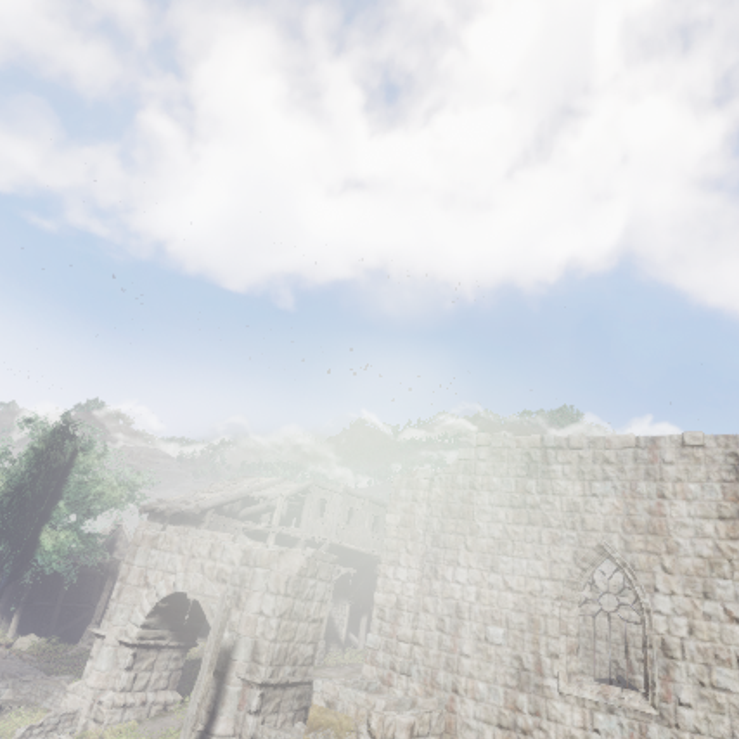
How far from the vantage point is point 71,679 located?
23.0 metres

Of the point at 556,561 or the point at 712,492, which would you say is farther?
the point at 556,561

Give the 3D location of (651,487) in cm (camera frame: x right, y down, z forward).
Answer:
(693, 291, 1331)

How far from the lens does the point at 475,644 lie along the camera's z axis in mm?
14379

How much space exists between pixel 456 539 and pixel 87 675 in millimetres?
14021

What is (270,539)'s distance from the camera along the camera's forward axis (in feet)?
100

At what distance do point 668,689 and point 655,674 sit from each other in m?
0.35

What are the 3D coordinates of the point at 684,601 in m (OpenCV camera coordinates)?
(6.95, 5.11, 12.08)

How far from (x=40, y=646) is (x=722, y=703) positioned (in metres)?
34.2

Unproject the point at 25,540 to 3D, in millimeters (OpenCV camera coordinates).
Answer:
(-20061, 10095, 34633)

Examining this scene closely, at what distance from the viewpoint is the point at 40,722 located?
1816cm

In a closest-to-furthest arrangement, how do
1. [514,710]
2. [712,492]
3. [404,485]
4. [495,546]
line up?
[712,492] < [514,710] < [495,546] < [404,485]

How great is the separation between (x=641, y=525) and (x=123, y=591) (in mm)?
17408

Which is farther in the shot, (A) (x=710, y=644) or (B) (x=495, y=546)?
(B) (x=495, y=546)

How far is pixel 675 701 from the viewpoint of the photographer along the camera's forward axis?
11.6 meters

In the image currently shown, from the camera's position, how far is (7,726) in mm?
19330

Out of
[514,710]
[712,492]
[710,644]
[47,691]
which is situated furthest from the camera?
[47,691]

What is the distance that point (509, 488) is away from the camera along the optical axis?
15423mm

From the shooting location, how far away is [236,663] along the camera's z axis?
17.3 metres

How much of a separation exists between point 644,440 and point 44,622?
42.9m

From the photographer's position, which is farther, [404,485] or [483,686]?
[404,485]

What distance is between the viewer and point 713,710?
36.5ft

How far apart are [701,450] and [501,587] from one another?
6062 millimetres
